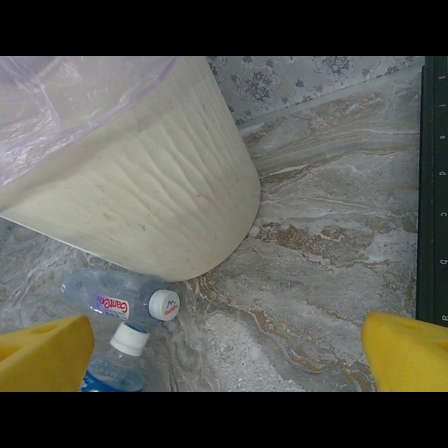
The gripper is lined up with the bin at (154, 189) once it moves 6 cm to the left and 1 cm up.
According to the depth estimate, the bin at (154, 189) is 21 cm from the camera.
